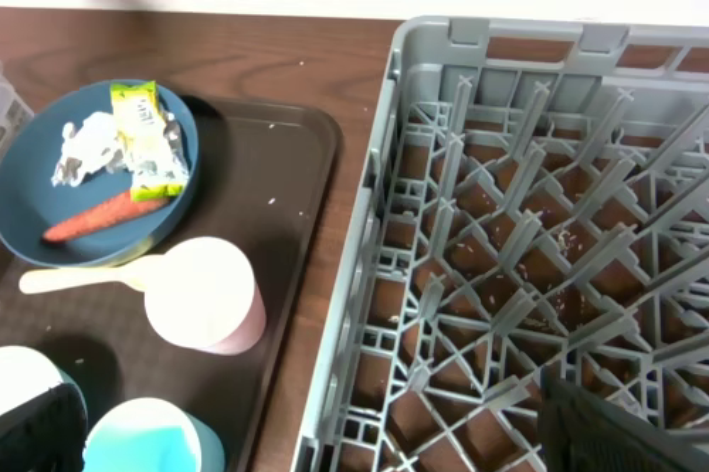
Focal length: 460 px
To find the dark blue plate at pixel column 33, row 204 in a copy of this photo rotated 180 degrees, should you look on the right or left? Return JSON. Answer: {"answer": "right"}
To place a caption next to the carrot at pixel column 118, row 210 inside the gap between the carrot at pixel column 118, row 210 and the gripper, should it sit to the left or right of the carrot at pixel column 118, row 210? Return JSON. Answer: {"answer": "right"}
If you faced the camera, which of your ears, left or right, would be nearer to the carrot at pixel column 118, row 210? Return JSON. Answer: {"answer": "right"}
